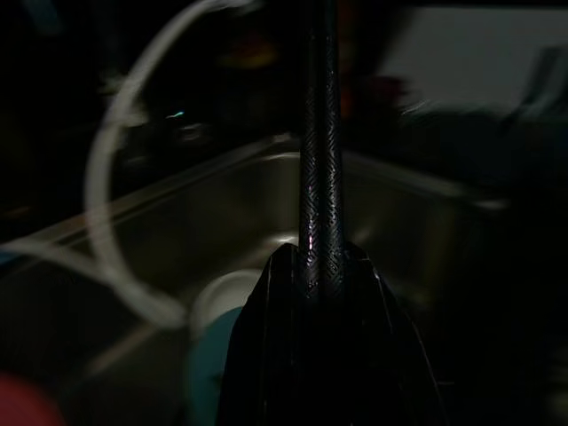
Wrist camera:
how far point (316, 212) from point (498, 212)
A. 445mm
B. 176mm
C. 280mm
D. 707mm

A. 445mm

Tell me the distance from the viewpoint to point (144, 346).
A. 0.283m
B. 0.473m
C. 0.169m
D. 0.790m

B. 0.473m

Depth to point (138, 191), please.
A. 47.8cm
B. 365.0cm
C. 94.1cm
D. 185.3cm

A. 47.8cm

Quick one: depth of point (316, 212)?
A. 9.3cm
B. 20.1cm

A. 9.3cm

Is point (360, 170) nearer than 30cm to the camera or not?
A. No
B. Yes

A. No

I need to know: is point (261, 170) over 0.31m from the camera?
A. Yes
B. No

A. Yes

